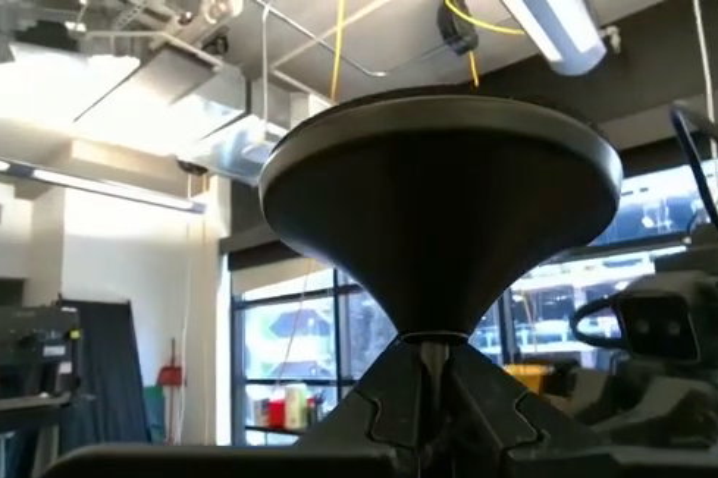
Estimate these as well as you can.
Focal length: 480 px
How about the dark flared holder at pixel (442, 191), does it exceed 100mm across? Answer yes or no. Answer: no
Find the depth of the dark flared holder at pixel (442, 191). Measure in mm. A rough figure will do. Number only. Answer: 89
